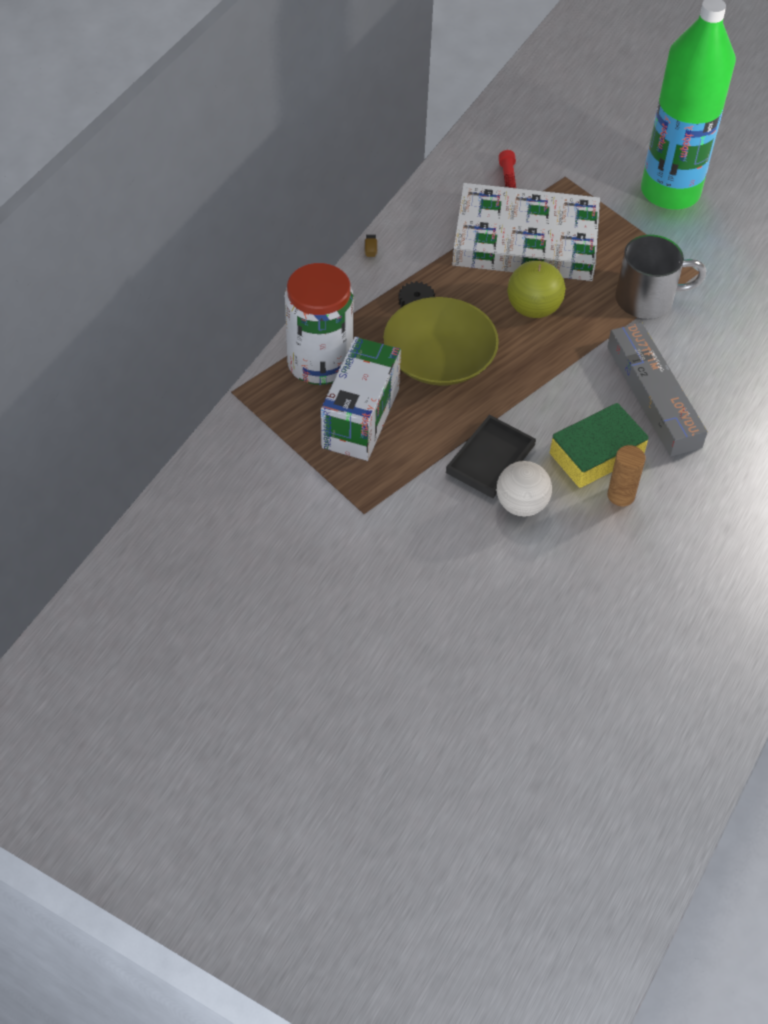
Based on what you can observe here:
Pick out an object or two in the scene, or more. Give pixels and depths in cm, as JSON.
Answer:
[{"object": "bottle", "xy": [689, 111], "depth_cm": 200.7}, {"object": "jar", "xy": [318, 322], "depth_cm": 183.5}]

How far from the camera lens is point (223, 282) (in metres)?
2.540

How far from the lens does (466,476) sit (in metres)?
1.840

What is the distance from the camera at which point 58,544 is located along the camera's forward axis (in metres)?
2.419

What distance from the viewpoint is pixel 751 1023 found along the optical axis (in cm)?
227.9

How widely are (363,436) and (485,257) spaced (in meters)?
0.375

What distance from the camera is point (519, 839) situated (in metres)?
1.580

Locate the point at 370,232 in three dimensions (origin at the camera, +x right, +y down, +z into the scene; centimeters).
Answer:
(-1.9, -39.4, 210.7)

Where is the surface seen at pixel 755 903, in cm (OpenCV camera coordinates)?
(59.4, 62.6, 239.1)

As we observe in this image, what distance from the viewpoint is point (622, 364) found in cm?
195.5

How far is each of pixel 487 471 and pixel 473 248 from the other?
0.362 meters

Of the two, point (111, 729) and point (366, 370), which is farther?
point (366, 370)

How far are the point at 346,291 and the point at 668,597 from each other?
537mm

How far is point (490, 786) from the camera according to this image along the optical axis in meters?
1.615

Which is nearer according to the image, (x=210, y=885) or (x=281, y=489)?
(x=210, y=885)

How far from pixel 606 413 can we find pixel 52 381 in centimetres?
82.6

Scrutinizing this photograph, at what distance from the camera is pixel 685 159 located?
2.073m

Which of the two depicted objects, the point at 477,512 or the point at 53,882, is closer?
the point at 53,882
